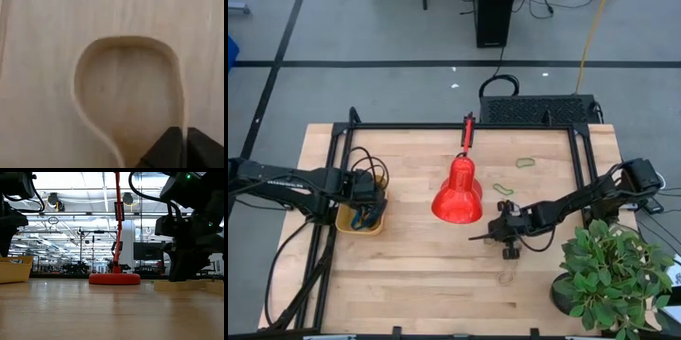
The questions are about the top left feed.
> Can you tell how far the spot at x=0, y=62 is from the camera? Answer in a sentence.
From the viewpoint of this photo, the spot at x=0, y=62 is 11.6 cm away.
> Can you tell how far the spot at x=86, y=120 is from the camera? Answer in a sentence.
From the viewpoint of this photo, the spot at x=86, y=120 is 10.9 cm away.
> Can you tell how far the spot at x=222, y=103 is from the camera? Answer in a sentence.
From the viewpoint of this photo, the spot at x=222, y=103 is 10.8 cm away.
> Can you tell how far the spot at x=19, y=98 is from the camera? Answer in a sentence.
From the viewpoint of this photo, the spot at x=19, y=98 is 11.3 cm away.
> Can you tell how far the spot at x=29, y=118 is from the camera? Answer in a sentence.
From the viewpoint of this photo, the spot at x=29, y=118 is 11.2 cm away.
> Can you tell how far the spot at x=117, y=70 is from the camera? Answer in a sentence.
From the viewpoint of this photo, the spot at x=117, y=70 is 11.3 cm away.
